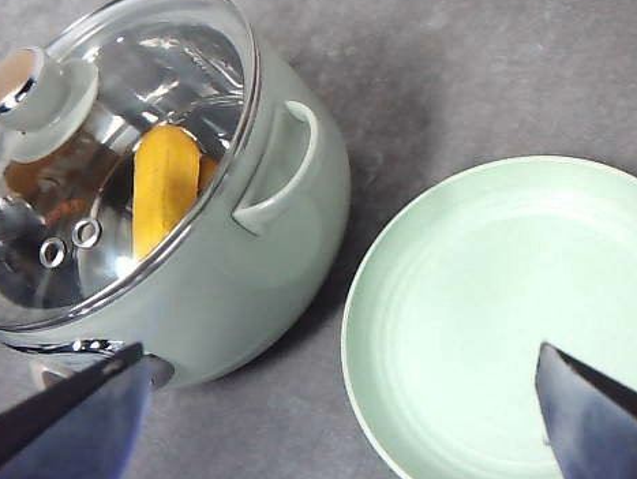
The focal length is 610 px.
From where this photo was taken, how far away is the point at (606, 306)? Round it.

It's roughly 13 in from the lens.

Which sits closer to the camera, the point at (291, 339) or the point at (135, 131), in this frame?

Pretty sure it's the point at (291, 339).

Roughly how far is the point at (135, 131) from the point at (291, 339) in the actual scene? Round it.

Looks like 8 in.

the depth at the point at (307, 92)? Round it.

Approximately 15 in.

Tell me how far it is between the point at (307, 92) and the point at (169, 199). Round it.

Around 5 in, point to point.

